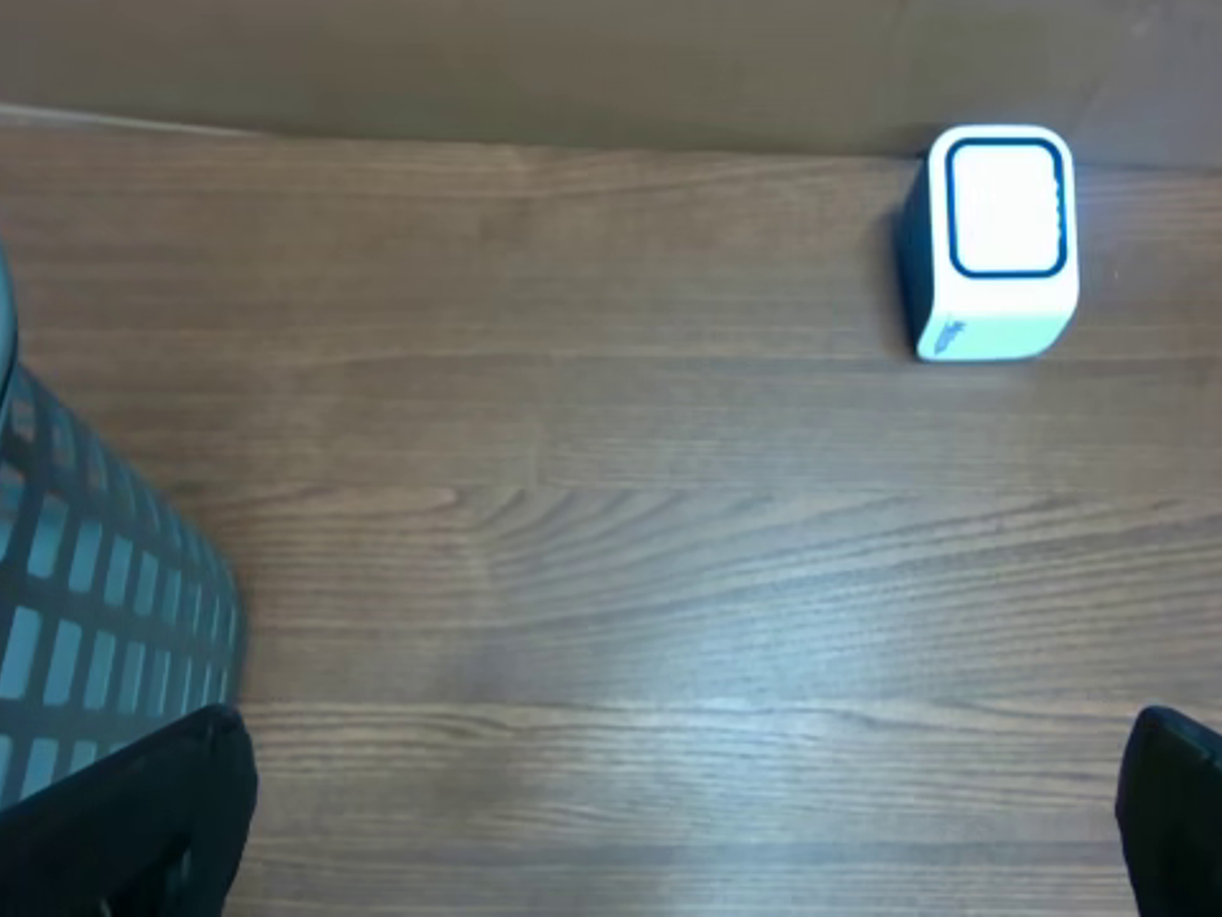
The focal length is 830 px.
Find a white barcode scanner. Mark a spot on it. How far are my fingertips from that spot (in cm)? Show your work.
Where the fingertips would meet: at (667, 754), depth: about 9.5 cm
White barcode scanner: at (989, 215), depth: about 48.6 cm
Forward = object depth - fingertip depth = 48.6 - 9.5 = 39.1 cm
Right of the fingertips: about 18.6 cm
Down from the fingertips: about -17.9 cm
Total distance = sqrt(forward^2 + right^2 + down^2) = sqrt(39.1^2 + 18.6^2 + (-17.9)^2) = 46.9 cm
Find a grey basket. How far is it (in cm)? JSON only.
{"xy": [49, 620], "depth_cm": 25.9}
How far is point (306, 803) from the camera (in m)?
0.424
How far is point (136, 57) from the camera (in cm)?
53.7
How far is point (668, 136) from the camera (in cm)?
58.5
